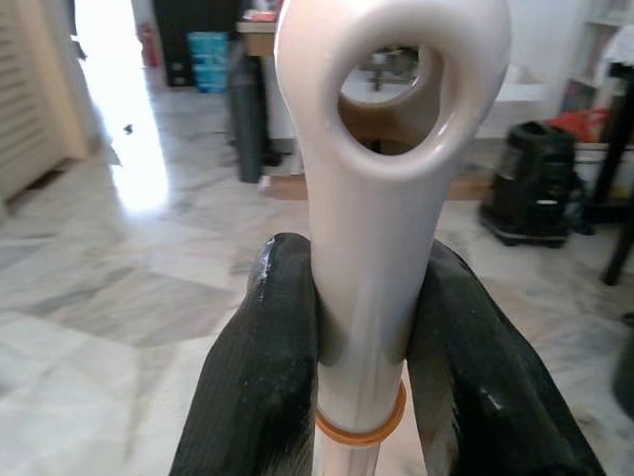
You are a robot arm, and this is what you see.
Could you estimate how much farther the spot at pixel 46,384 is from the camera than the spot at pixel 263,263 (centimetres)?
95.6 cm

Could you estimate how much farther the spot at pixel 42,437 is from the camera than the spot at pixel 359,207 (centimetres)?
87.4 cm

What's the z-distance of the spot at pixel 349,215 from the camera (centimetres)?
6.3 cm

Work out how far the spot at pixel 434,143 is from the camera's viewpoint. [centimetres]
6.0 cm

In this picture, how far from the camera is the spot at pixel 417,244 (centimetres)?
6.7 cm

The spot at pixel 46,384 to the spot at pixel 263,263, how far (centimetres)?
119.4 cm

how far is it the spot at pixel 359,207 to the spot at pixel 417,244
[centimetres]
1.2 cm

